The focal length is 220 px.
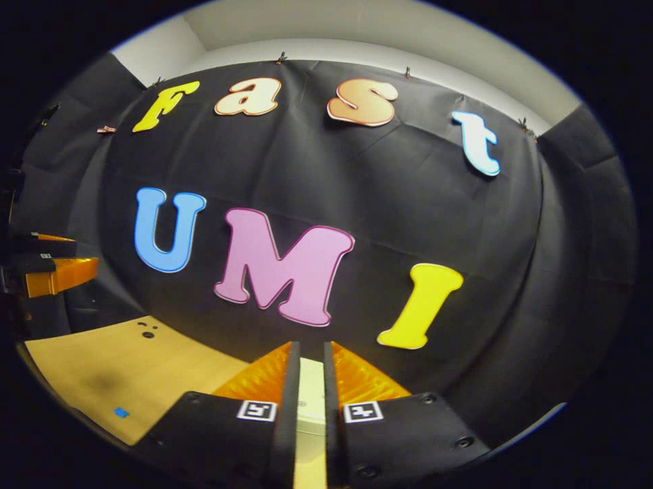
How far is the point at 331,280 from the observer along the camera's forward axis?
0.556 m

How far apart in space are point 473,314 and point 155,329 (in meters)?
1.197

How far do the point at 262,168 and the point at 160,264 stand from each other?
491 mm

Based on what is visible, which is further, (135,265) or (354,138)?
(135,265)

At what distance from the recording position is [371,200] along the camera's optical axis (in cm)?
53.1

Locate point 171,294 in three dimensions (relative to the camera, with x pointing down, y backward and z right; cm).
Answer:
(20.3, -62.9, -56.2)

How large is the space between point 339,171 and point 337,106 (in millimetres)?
249

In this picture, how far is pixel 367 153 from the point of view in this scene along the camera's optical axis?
523mm

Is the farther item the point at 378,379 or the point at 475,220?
the point at 475,220

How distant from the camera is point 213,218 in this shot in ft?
1.864

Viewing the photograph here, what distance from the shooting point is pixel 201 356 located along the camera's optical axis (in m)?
0.612

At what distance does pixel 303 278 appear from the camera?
561 millimetres

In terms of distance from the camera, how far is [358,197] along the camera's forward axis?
1.753 feet

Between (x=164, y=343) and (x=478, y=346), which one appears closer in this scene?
(x=478, y=346)

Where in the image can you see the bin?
(310, 390)

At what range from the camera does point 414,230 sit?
522 millimetres

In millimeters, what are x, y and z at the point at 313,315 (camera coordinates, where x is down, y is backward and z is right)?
(222, -573, -33)

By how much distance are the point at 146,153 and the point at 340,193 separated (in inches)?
28.15
